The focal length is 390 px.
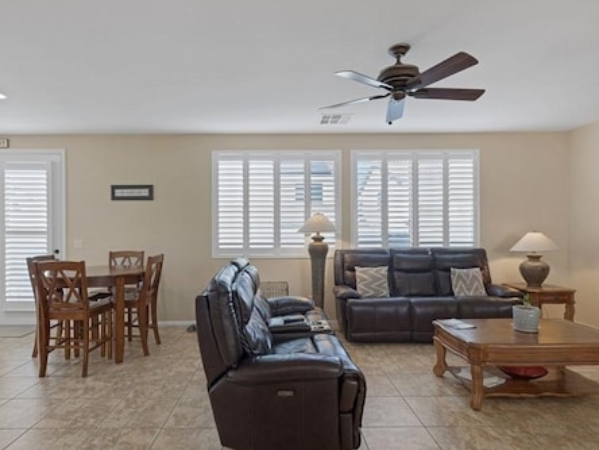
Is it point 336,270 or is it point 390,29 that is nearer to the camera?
point 390,29

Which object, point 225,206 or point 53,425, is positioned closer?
point 53,425

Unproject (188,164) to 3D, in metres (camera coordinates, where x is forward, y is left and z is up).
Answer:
(5.47, 1.59, 0.86)

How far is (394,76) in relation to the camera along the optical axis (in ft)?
9.29

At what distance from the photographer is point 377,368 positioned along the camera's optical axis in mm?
3810

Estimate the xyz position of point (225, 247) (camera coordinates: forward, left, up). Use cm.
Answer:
(548, 106, -33)

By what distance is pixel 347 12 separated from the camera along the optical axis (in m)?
2.44

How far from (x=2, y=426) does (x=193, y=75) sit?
9.95 ft

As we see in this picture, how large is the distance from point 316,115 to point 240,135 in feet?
4.45

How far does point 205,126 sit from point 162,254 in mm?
1756

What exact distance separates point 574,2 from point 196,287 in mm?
4864

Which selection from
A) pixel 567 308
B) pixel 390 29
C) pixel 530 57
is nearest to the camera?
pixel 390 29

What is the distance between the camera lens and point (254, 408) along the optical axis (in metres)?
2.25

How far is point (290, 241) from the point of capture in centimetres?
556

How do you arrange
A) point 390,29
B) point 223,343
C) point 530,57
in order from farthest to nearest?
point 530,57
point 390,29
point 223,343

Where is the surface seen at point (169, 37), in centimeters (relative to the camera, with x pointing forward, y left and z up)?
(268, 91, 130)

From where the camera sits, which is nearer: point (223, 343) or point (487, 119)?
point (223, 343)

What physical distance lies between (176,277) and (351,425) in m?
3.74

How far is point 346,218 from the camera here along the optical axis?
5.60 m

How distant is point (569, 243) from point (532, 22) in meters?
4.13

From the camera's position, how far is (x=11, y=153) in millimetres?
5260

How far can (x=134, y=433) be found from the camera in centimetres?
253

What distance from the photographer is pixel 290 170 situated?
5.56 m
